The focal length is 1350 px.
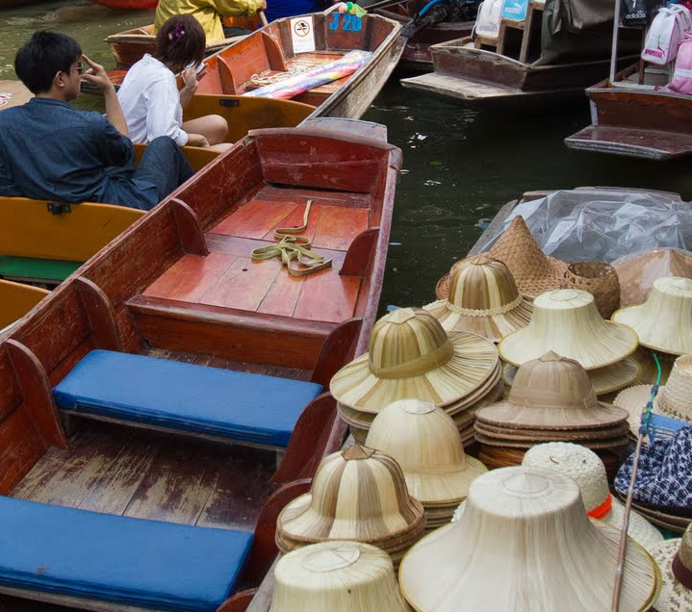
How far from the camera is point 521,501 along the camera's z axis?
285 cm

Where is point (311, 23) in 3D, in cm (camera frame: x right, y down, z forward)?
(-27, -214, 1025)

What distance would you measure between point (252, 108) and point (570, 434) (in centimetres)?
507

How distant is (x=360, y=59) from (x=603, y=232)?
4.17 m

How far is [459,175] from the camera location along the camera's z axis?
10.2m

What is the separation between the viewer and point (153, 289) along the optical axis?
5449 mm

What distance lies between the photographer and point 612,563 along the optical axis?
2958 mm

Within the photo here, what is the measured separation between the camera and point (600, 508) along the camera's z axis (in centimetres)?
328

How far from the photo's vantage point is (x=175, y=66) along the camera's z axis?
24.1ft

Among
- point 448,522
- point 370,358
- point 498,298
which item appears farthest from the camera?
point 498,298

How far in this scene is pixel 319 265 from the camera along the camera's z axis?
576 cm

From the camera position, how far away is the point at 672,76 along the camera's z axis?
9439 mm

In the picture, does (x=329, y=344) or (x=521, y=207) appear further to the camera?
(x=521, y=207)

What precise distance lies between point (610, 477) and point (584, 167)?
658 centimetres

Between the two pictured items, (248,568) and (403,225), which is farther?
(403,225)

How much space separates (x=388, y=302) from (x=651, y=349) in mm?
3376

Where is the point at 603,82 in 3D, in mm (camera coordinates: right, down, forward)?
(1863, -1624, 9992)

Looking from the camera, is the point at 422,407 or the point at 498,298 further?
the point at 498,298

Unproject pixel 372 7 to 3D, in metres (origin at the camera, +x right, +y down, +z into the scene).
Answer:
(0.23, -2.59, 11.80)

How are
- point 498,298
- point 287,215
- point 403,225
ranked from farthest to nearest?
1. point 403,225
2. point 287,215
3. point 498,298

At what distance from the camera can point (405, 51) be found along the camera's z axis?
39.0ft

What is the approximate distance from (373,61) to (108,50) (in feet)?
14.9

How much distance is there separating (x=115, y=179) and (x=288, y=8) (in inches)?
188
